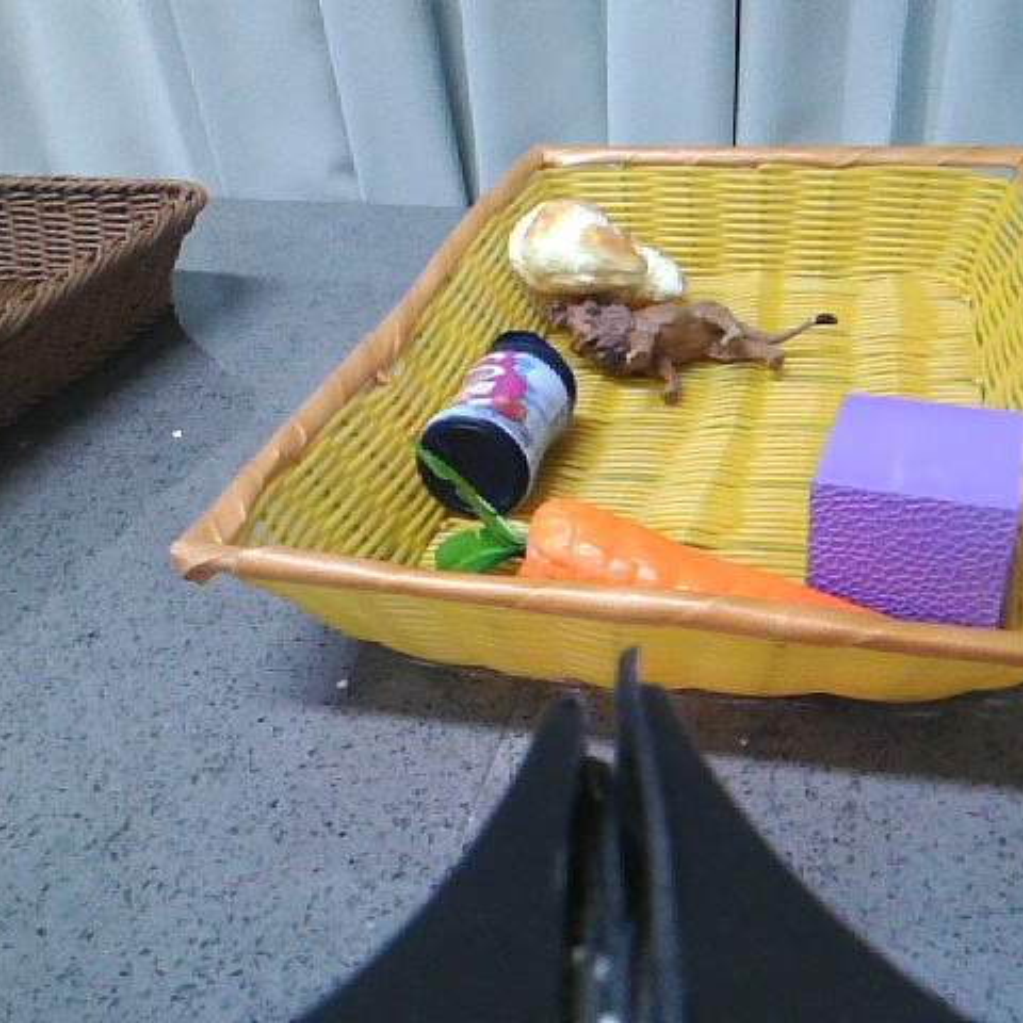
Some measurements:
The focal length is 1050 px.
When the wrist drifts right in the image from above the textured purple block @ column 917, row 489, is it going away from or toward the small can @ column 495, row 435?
Away from.
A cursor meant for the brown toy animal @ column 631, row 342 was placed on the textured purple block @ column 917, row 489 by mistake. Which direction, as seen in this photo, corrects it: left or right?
Left.
